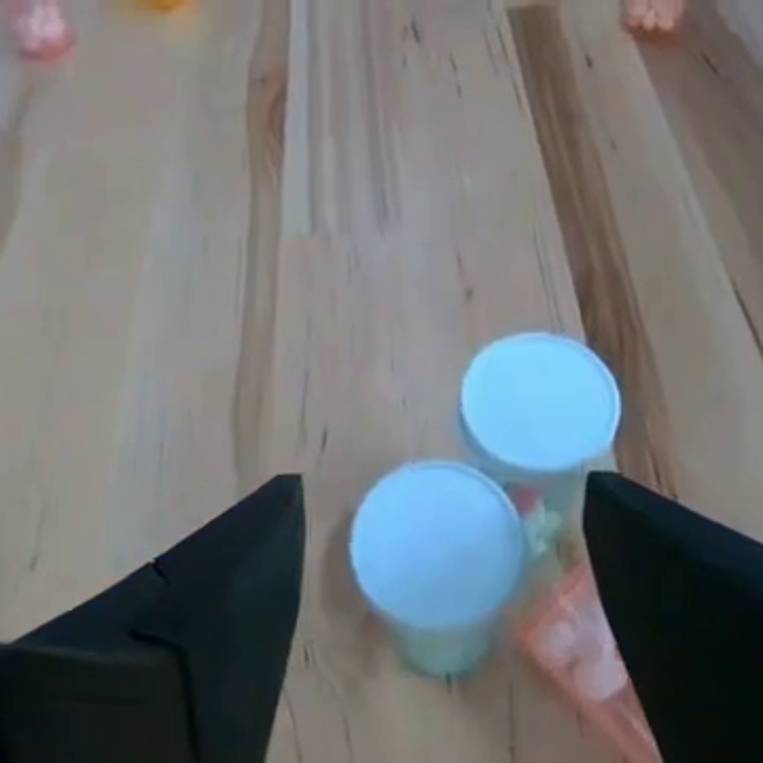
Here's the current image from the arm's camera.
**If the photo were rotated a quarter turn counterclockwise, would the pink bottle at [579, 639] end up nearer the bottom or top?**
top

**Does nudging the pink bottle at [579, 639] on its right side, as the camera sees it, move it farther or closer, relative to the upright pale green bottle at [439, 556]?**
closer

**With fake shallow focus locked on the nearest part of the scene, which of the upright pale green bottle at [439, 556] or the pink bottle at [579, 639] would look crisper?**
the upright pale green bottle

